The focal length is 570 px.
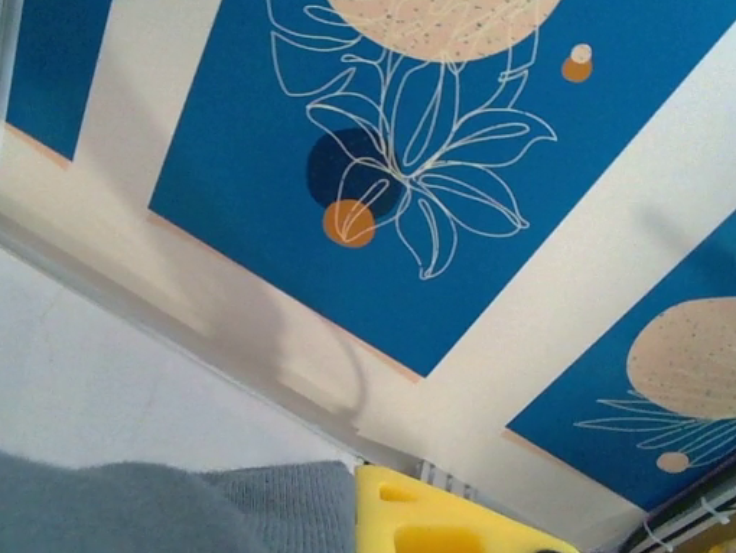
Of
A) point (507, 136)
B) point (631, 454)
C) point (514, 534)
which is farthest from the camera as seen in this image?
point (631, 454)

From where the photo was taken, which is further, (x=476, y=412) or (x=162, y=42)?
(x=476, y=412)

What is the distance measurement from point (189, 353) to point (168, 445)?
0.483ft

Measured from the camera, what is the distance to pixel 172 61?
609 millimetres

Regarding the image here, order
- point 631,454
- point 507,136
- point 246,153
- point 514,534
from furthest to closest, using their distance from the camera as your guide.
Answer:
point 631,454 > point 246,153 > point 507,136 > point 514,534

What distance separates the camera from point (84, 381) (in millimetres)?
625

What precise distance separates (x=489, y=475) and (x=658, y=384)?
260 millimetres

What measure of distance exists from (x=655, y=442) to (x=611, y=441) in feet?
0.167

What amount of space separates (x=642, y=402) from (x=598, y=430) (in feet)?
0.222

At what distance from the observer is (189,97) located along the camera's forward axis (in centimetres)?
62.4

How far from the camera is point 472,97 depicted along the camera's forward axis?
561 millimetres

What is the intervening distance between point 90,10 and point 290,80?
9.25 inches

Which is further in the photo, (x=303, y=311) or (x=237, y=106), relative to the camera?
(x=303, y=311)

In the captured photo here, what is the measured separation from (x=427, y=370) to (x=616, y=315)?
0.760 feet

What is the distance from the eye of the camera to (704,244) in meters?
0.578

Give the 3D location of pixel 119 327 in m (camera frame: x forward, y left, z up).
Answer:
(0.705, 0.316, -0.064)

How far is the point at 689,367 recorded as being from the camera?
646mm

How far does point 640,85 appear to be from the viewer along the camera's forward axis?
1.721 ft

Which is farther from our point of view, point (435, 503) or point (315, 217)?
point (315, 217)

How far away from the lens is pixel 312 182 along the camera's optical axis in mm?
640

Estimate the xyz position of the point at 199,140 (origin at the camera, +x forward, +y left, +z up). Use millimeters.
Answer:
(646, 193, 156)

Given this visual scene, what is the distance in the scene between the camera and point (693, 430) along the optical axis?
2.251ft

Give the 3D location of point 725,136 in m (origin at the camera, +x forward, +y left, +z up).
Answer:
(0.528, -0.325, 0.128)
